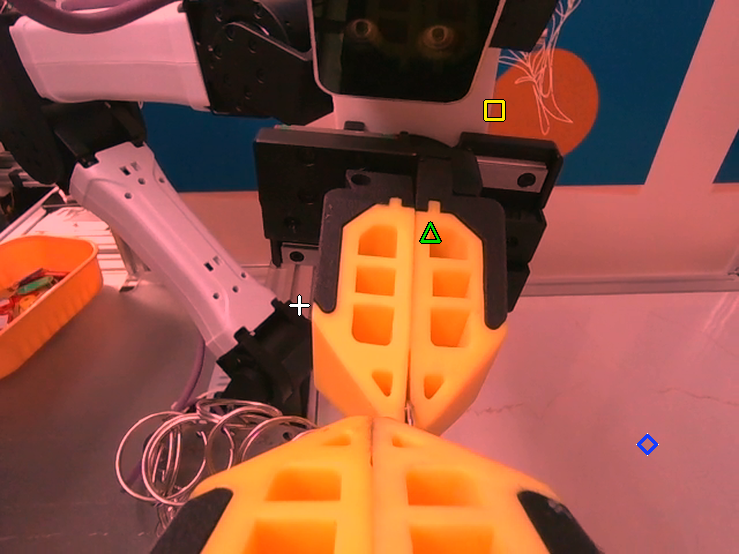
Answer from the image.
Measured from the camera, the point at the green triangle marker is 12.4 cm away.
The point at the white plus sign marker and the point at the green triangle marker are 53.7 cm apart.
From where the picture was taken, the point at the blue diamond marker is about 47.3 cm away.
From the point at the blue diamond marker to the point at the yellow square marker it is 44.0 cm.
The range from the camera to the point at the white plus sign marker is 64.6 cm.
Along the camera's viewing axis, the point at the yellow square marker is 60.7 cm out.
